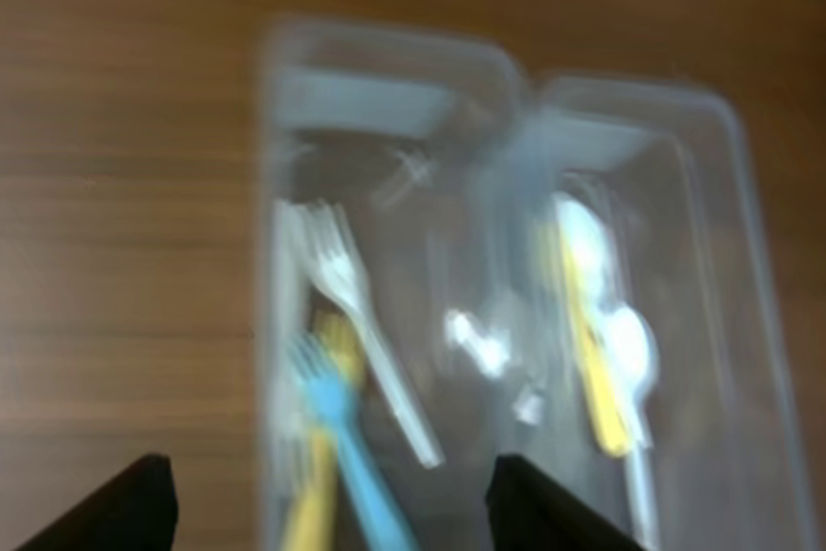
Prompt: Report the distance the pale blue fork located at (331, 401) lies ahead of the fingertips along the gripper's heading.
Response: About 7.8 in.

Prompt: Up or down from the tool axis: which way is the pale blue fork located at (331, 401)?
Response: Down.

